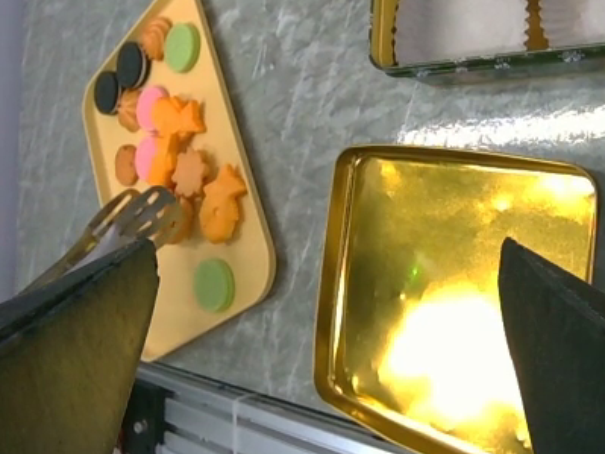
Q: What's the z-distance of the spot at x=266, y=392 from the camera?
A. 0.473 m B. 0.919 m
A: A
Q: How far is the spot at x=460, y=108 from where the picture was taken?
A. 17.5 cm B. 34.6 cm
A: B
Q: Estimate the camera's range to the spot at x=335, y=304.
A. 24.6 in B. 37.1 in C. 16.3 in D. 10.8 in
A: C
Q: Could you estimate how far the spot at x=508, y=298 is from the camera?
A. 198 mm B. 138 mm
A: B
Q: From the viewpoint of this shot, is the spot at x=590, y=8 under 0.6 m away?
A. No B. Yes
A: B
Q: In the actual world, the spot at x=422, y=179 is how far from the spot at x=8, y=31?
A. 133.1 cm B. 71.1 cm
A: B
